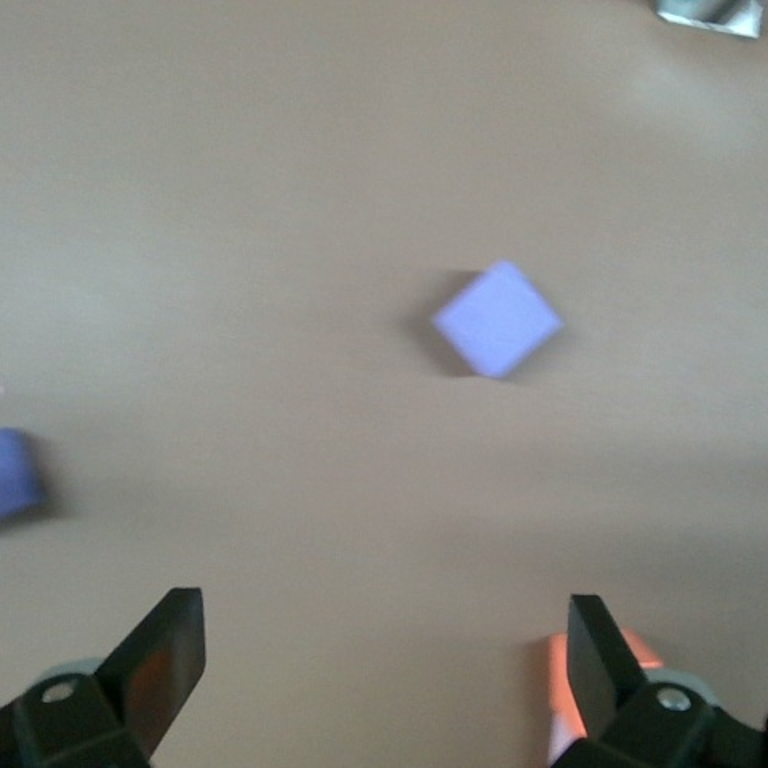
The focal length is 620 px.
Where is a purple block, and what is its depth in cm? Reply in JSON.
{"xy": [496, 320], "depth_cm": 43.1}
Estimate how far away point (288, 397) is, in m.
0.48
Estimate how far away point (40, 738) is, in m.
0.09
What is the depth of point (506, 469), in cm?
49.5
